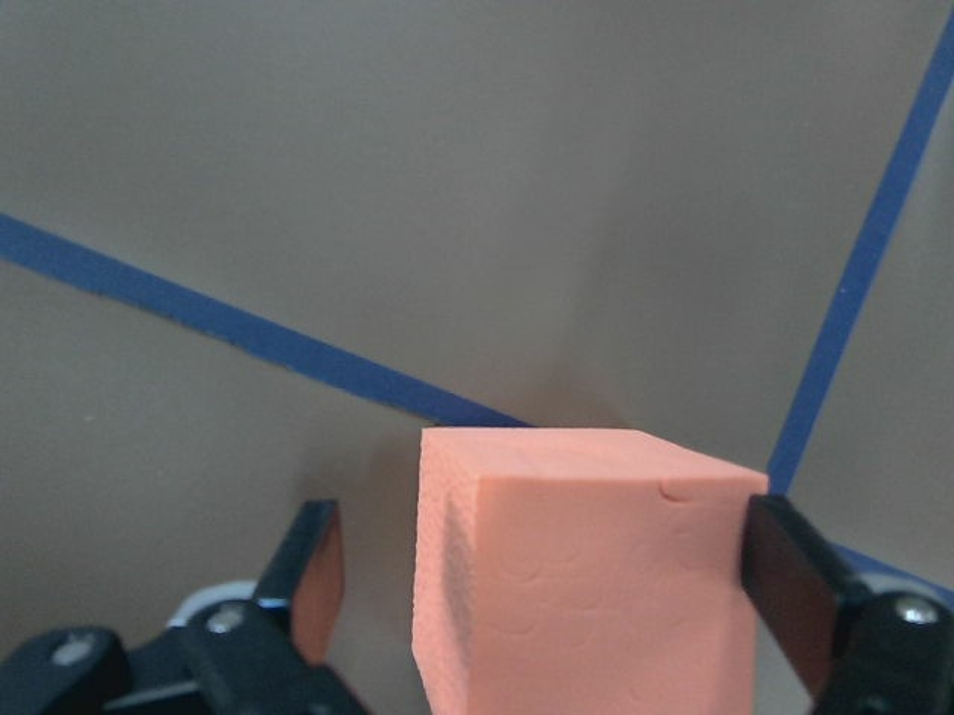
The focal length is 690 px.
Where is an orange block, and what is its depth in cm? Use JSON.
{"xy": [577, 589], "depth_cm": 13.2}
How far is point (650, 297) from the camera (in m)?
0.208
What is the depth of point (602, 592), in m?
0.133
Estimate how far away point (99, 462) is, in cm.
16.9
